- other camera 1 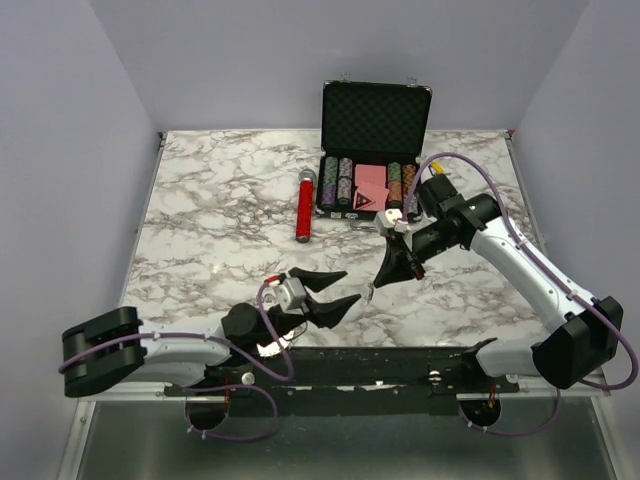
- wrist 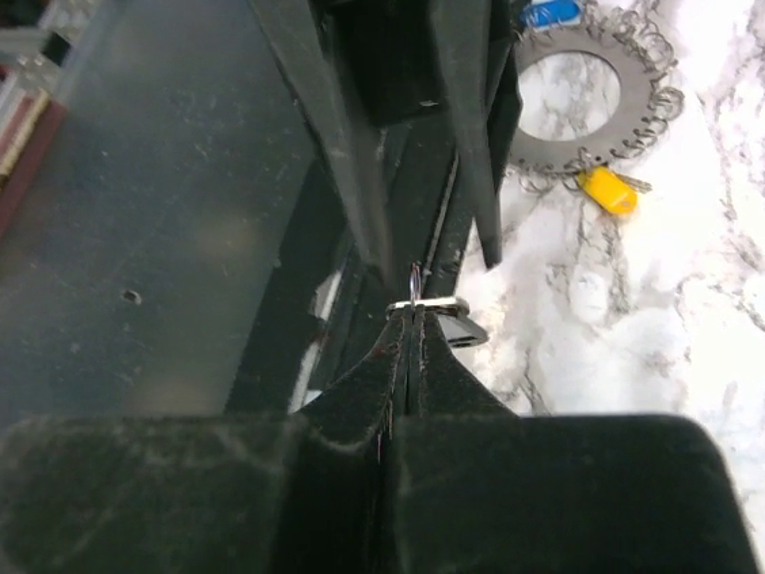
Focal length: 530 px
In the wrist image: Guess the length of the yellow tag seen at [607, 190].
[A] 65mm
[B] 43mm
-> [B]
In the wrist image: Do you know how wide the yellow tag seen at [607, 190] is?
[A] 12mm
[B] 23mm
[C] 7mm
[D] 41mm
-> [B]
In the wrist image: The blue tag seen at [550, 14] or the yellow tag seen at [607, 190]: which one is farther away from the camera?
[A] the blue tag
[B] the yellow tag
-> [A]
